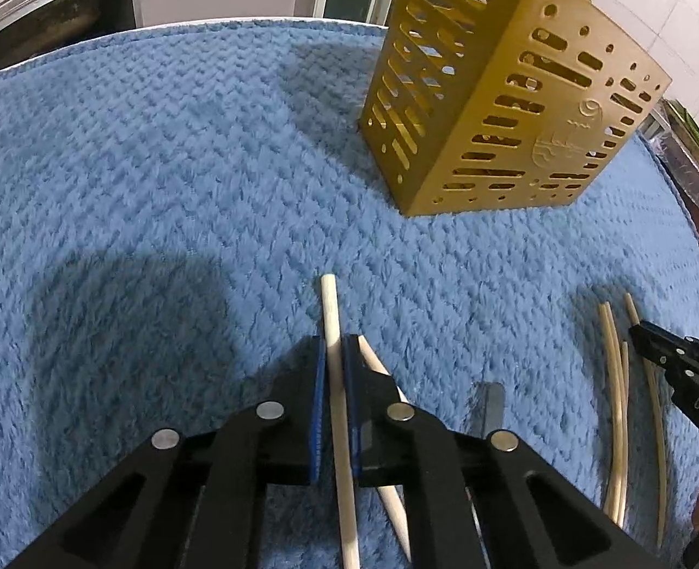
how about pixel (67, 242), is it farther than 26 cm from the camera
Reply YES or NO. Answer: NO
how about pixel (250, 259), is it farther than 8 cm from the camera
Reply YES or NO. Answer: YES
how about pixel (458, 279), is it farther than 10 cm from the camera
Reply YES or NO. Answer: YES
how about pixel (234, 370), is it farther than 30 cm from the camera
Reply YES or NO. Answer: NO
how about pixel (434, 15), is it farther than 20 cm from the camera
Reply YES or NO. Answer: NO
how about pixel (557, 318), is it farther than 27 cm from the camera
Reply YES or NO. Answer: NO
